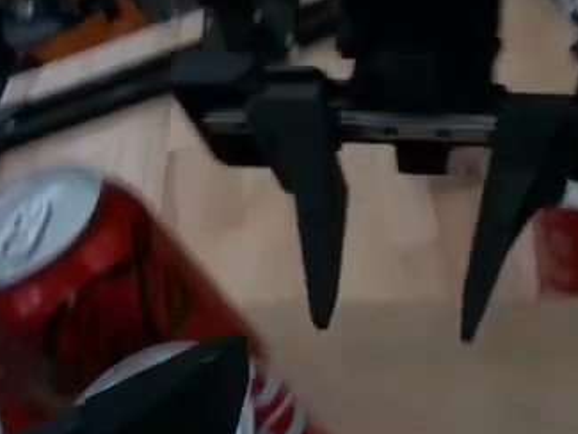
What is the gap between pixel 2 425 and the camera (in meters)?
0.162

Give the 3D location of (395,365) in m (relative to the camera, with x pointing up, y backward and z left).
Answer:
(-0.069, -0.260, -0.049)

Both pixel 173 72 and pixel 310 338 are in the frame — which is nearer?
pixel 173 72

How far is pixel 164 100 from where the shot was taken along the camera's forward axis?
2.562 feet

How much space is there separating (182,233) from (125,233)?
15.64 inches

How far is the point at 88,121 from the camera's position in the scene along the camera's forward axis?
816 mm

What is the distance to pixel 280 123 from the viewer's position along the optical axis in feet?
0.692

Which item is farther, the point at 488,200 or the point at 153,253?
the point at 153,253

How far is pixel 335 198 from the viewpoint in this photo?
0.206 metres

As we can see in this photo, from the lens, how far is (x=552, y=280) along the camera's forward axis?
357 mm

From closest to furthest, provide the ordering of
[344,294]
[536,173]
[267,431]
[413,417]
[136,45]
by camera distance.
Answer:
[267,431] < [536,173] < [413,417] < [344,294] < [136,45]

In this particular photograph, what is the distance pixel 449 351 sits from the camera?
0.833ft

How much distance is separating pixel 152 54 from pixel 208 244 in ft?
1.234

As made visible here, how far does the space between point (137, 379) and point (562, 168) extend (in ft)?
0.537

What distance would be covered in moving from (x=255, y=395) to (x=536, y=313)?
0.544 feet

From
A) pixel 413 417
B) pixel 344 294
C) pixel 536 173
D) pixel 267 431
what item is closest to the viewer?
pixel 267 431

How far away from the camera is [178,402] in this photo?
8.3cm

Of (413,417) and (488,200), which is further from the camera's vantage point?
(413,417)

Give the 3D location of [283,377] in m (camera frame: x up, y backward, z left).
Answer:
(-0.078, -0.280, 0.002)

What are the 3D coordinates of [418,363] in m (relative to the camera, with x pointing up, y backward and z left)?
(-0.068, -0.256, -0.059)

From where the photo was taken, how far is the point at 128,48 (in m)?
0.885

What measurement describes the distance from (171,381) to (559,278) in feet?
1.065

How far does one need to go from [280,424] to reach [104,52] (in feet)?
2.824
